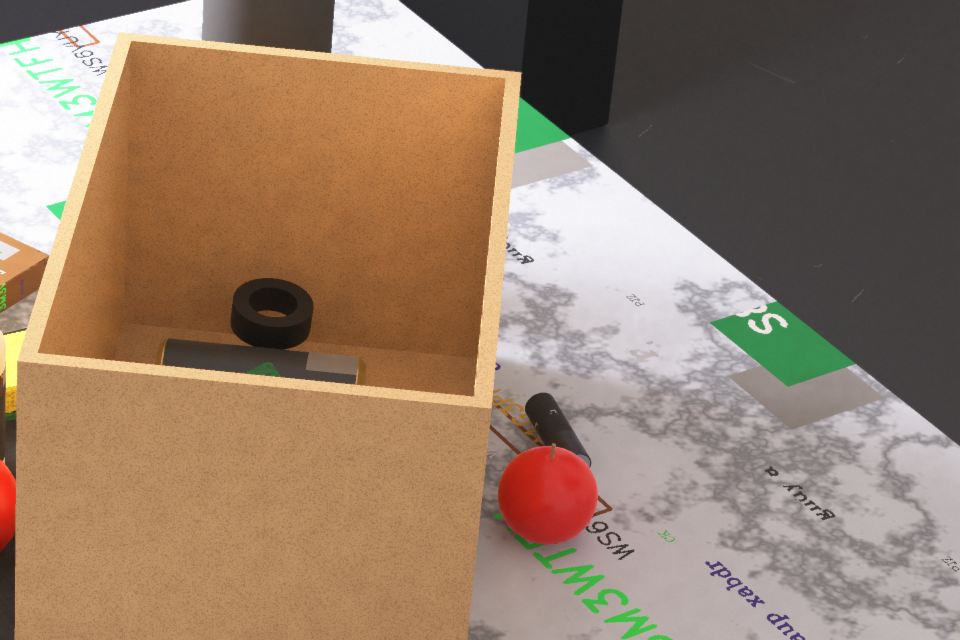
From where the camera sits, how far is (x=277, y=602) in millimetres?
1867

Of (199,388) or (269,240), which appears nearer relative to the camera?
(199,388)

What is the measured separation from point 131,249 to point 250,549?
0.39m

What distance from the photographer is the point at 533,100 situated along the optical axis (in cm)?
373.6

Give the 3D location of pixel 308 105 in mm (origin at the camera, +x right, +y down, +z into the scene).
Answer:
(-111, -138, 2114)

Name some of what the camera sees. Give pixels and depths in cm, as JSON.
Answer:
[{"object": "battery", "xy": [553, 425], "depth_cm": 212.7}]

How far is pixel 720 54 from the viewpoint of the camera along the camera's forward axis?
4000 millimetres

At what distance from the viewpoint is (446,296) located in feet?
7.18

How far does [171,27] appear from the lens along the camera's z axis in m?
2.57

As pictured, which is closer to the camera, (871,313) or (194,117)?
(194,117)

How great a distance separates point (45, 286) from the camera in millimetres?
1849

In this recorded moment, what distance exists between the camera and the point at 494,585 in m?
2.01

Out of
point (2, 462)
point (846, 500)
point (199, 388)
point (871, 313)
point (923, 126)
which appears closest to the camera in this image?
point (199, 388)

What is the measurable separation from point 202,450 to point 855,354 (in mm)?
1746

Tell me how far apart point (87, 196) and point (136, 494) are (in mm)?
211

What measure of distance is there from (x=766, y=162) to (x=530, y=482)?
5.960 feet

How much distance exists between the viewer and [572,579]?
202.5 cm

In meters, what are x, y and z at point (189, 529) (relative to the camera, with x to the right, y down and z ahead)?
(-0.163, 0.118, 1.842)
